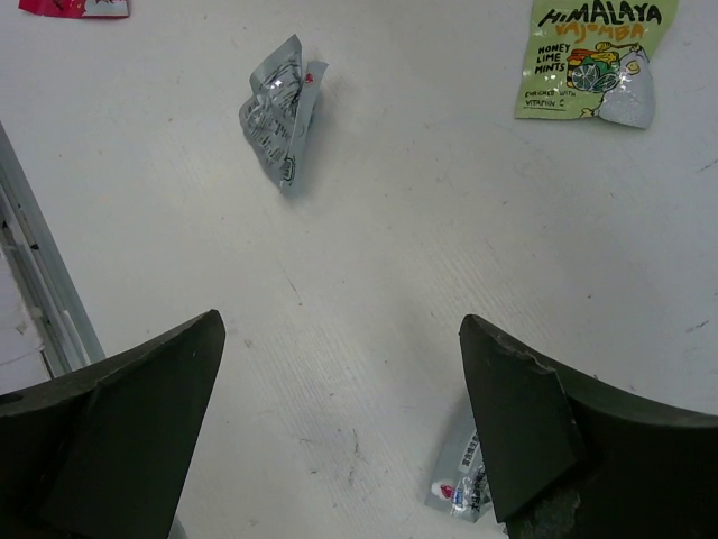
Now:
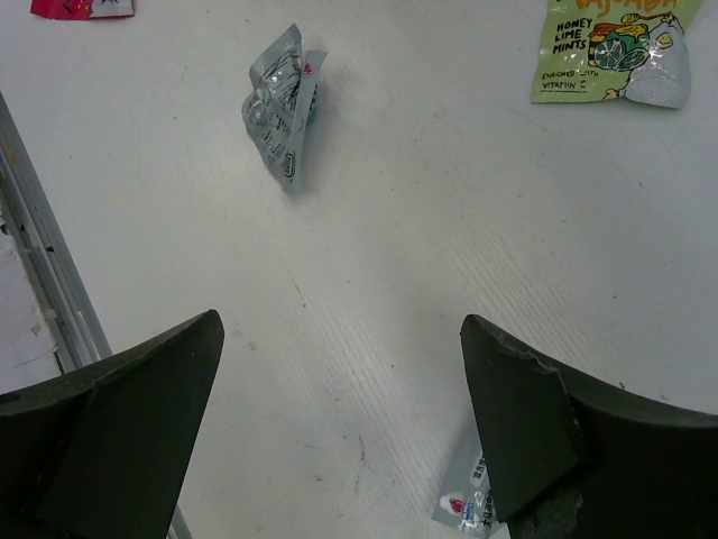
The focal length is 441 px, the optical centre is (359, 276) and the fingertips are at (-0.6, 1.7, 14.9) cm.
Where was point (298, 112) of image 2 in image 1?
[299, 119]
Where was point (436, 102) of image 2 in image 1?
[428, 114]
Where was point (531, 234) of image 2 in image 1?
[514, 238]
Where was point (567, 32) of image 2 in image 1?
[547, 54]
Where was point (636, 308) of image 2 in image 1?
[608, 307]
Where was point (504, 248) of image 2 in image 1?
[490, 252]
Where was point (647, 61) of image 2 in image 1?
[618, 85]
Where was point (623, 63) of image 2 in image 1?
[597, 86]
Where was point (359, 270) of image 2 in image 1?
[354, 270]
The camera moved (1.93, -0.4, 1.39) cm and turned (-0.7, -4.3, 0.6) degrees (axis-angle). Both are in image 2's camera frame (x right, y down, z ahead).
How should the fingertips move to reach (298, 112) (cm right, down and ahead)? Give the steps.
Same point in image 1: (299, 119)
Lens distortion: small
Without the rotation = (299, 119) rotated by (0.7, 4.3, -0.6) degrees = (331, 115)
Parallax in x = 331 - 298 = 33 px
Pixels from centre = 331 - 359 = -28 px
Depth = (focal length · move right - pixels from centre · move ahead) / parallax = (441 · 1.93 - (-28) · 1.39) / 33 = (851.13 - (-38.92)) / 33 = 890.05 / 33 = 27.0 cm
Right of the camera = (x - centre x) · depth / focal length = (298 - 359) · 27.0 / 441 = -3.7 cm
Down from the camera = (y - centre y) · depth / focal length = (112 - 276) · 27.0 / 441 = -10.0 cm
From the fingertips = (right, down, depth) - fingertips = (-3.7, -10.0, 27.0) - (-0.6, 1.7, 14.9) = (-3.1, -11.7, 12.1) cm
Between the fingers? no
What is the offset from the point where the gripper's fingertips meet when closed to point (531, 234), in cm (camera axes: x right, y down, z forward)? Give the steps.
Same point in image 1: (514, 238)
Lens distortion: small
Without the rotation = (514, 238) rotated by (0.7, 4.3, -0.6) degrees = (552, 229)
Parallax in x = 552 - 531 = 21 px
Pixels from centre = 552 - 359 = 193 px
Depth = (focal length · move right - pixels from centre · move ahead) / parallax = (441 · 1.93 - 193 · 1.39) / 21 = (851.13 - 268.27) / 21 = 582.86 / 21 = 27.8 cm
Right of the camera = (x - centre x) · depth / focal length = (531 - 359) · 27.8 / 441 = 10.8 cm
Down from the camera = (y - centre y) · depth / focal length = (234 - 276) · 27.8 / 441 = -2.6 cm
From the fingertips = (right, down, depth) - fingertips = (10.8, -2.6, 27.8) - (-0.6, 1.7, 14.9) = (11.4, -4.3, 12.9) cm
Between the fingers? no
